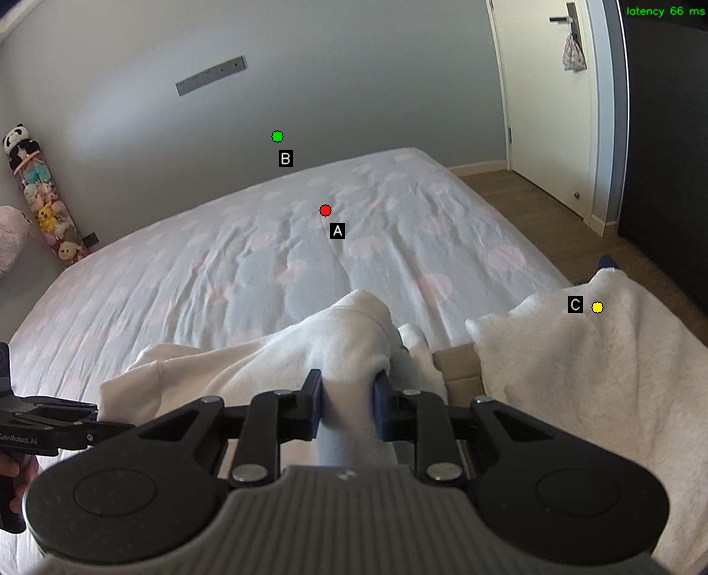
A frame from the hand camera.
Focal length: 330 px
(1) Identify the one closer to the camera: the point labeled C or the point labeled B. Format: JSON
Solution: {"result": "point labeled C"}
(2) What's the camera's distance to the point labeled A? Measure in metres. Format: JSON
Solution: {"result_m": 0.82}
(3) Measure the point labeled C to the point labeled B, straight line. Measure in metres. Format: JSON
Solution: {"result_m": 1.92}
